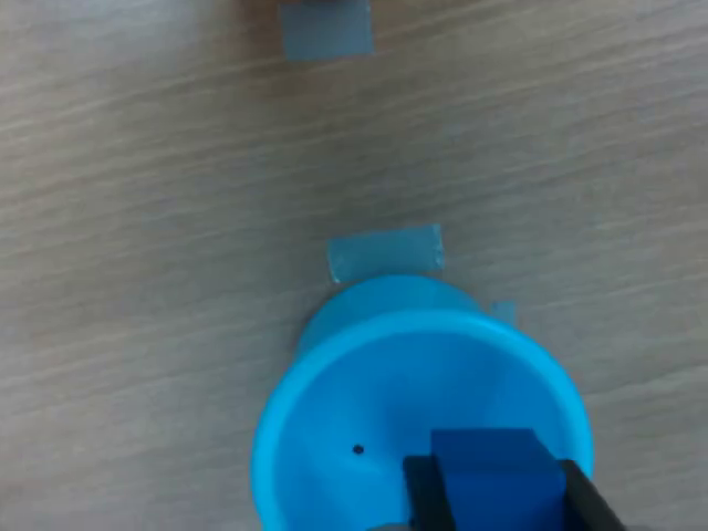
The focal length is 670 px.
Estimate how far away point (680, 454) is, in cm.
28.4
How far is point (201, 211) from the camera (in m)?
0.252
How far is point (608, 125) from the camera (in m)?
0.250
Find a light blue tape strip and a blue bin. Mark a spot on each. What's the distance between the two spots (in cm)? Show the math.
Light blue tape strip: at (412, 249), depth ≈ 25.9 cm
Blue bin: at (402, 360), depth ≈ 26.5 cm
Offset across the image ≈ 4.3 cm
Depth offset = 26.5 − 25.9 = 0.6 cm
Total distance = √(offset across the image² + depth offset²) = √(4.3² + 0.6²) = 4.3 cm
